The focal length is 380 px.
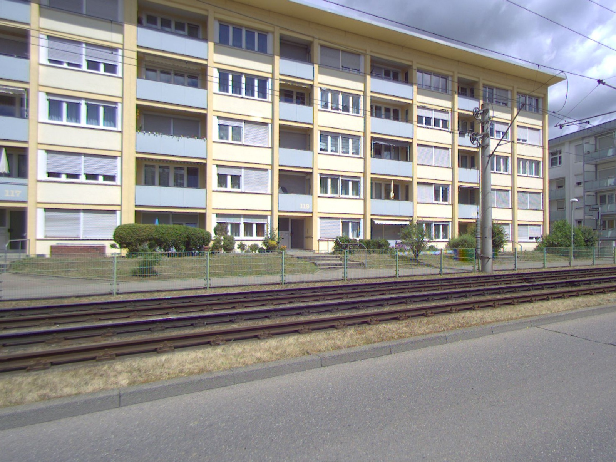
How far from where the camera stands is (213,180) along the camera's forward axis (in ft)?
70.6

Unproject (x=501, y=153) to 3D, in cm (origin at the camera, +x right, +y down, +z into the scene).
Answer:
(1567, -605, 2973)

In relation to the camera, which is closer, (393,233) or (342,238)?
(342,238)

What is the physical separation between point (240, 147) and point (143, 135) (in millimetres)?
4940

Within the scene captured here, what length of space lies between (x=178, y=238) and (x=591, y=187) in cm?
4349

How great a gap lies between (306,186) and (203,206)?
666 cm

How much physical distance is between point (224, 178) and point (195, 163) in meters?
1.82

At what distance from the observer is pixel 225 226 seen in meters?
22.0

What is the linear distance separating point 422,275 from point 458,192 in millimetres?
17671

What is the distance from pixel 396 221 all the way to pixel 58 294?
2113 cm

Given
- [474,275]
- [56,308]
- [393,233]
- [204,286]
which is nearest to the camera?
[56,308]

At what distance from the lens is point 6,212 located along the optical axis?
19045 mm

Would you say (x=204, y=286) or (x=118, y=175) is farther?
(x=118, y=175)

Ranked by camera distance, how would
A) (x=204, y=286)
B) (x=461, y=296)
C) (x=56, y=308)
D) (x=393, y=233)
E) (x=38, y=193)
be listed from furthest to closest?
(x=393, y=233), (x=38, y=193), (x=204, y=286), (x=461, y=296), (x=56, y=308)

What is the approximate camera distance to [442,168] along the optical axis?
27.4 m

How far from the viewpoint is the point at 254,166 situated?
2241 cm

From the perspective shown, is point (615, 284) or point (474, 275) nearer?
point (615, 284)

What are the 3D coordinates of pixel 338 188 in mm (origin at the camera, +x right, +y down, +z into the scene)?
(2006, -2667, 24379)

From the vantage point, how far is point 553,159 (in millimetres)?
47809

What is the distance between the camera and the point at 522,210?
30374mm

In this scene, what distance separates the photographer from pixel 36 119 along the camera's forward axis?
1862 cm

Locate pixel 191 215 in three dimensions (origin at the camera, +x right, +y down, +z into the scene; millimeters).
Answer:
(-6527, -848, 21905)

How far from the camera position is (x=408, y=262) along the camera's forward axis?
19.4 metres
